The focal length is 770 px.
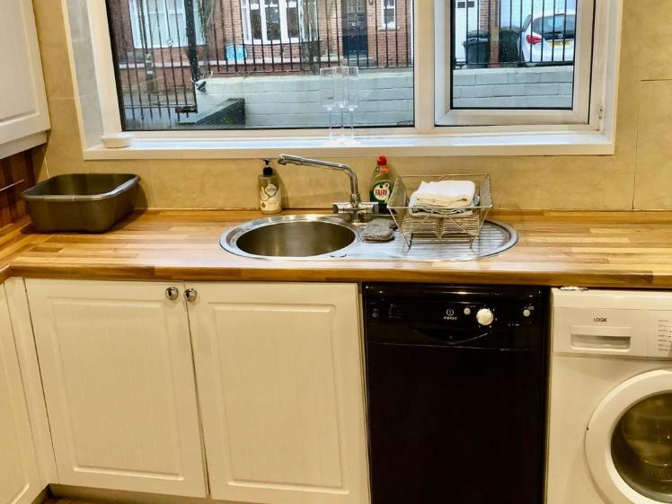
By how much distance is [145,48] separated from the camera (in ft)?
8.82

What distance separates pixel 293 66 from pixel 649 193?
1223 millimetres

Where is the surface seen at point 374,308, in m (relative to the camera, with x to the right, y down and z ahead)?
(0.10, 0.14, 1.94)

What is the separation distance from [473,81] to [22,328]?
5.23ft

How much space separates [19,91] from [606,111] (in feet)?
5.99

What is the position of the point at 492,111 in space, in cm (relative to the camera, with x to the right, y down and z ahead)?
(52, -46, 254)

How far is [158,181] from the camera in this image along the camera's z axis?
2.59 metres

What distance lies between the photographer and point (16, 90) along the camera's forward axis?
237 cm

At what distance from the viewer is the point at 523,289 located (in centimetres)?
187

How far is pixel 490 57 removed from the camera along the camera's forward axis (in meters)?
2.49

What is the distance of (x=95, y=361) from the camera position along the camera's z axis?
2.19m

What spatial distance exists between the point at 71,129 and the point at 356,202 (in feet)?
3.33

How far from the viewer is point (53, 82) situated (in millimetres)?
2531

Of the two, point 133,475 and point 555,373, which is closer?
point 555,373

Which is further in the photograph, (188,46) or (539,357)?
(188,46)

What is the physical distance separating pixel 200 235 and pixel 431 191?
700 millimetres

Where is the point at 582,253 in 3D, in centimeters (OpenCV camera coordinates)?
(63, 0, 198)

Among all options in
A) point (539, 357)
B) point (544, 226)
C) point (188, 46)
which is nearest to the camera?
point (539, 357)

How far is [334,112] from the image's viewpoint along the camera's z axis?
2.65 m

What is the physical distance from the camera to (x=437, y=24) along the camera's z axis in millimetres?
2449

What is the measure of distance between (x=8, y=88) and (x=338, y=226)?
3.61 feet

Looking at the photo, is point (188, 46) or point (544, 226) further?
point (188, 46)

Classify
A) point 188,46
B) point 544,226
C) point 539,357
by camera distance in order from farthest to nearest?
point 188,46
point 544,226
point 539,357
